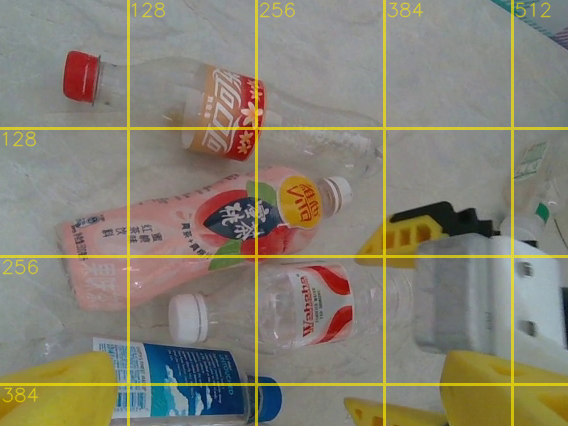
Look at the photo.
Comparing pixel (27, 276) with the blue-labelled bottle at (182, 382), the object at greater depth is pixel (27, 276).
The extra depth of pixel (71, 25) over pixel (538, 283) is 6 in.
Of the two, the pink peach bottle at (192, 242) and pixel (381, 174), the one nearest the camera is the pink peach bottle at (192, 242).
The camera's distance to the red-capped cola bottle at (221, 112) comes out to 10 in.
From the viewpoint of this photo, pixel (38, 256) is 10 in away.
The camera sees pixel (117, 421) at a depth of 7 in.
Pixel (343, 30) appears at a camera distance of 16 in.
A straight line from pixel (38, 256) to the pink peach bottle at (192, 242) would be 4 in long.
